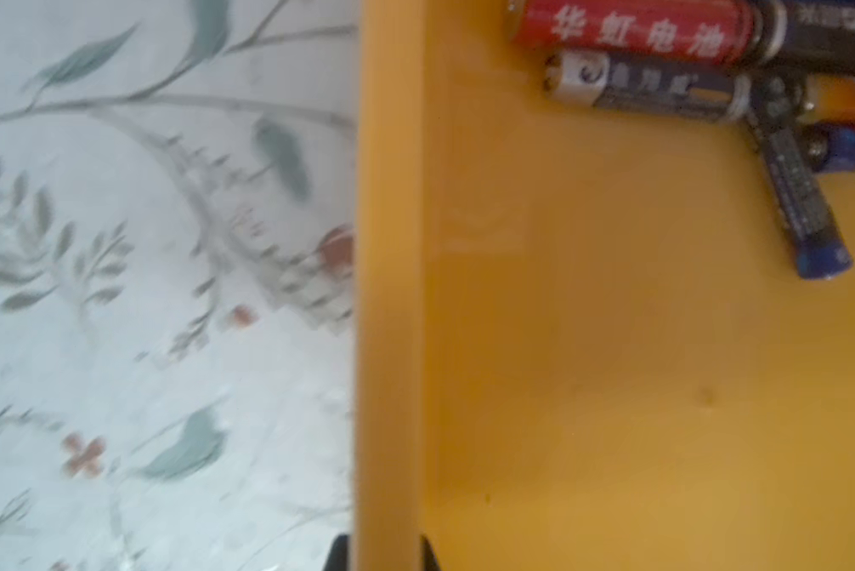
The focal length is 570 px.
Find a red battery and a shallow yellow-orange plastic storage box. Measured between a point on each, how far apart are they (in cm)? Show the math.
Red battery: pixel (558, 12), depth ≈ 11.8 cm
Shallow yellow-orange plastic storage box: pixel (807, 522), depth ≈ 13.5 cm
Gap in the image plane ≈ 12.4 cm
Depth gap = 13.5 - 11.8 = 1.7 cm
Straight-line distance = √(gap in the image plane² + depth gap²) = √(12.4² + 1.7²) = 12.5 cm
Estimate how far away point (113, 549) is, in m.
0.161
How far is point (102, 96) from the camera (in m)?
0.151
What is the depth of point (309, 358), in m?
0.152
